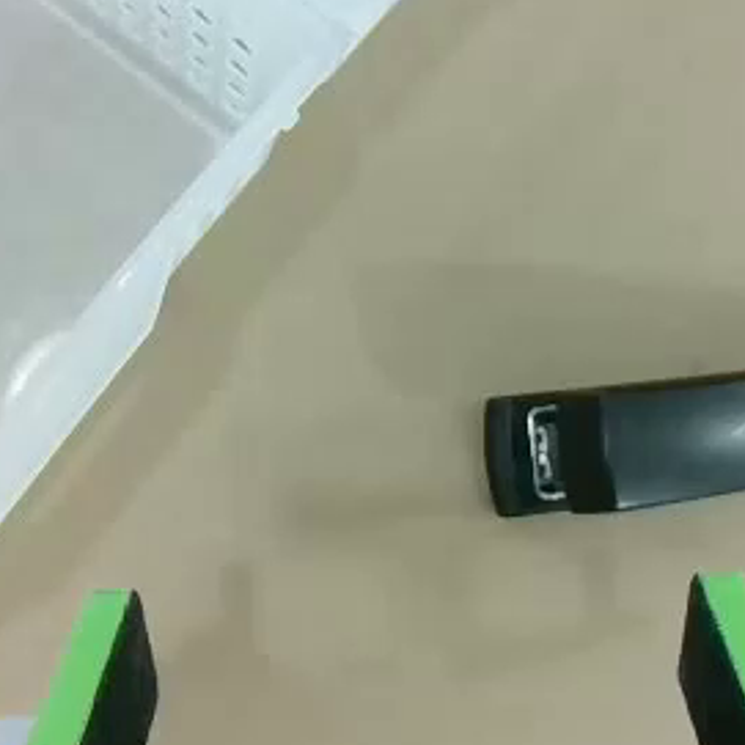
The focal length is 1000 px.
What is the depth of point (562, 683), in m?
0.261
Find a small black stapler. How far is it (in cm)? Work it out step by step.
Position in the image: (705, 435)
Opposite edges: (695, 378), (708, 495)
Span in the image = √((708 − 695)² + (495 − 378)²) = 118 px
Physical span ≈ 2.7 cm
Depth = focal length × physical span ÷ span in the image = 1000 × 2.7 ÷ 118 = 22.9 cm
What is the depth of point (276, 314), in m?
0.263
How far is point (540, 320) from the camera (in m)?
0.274
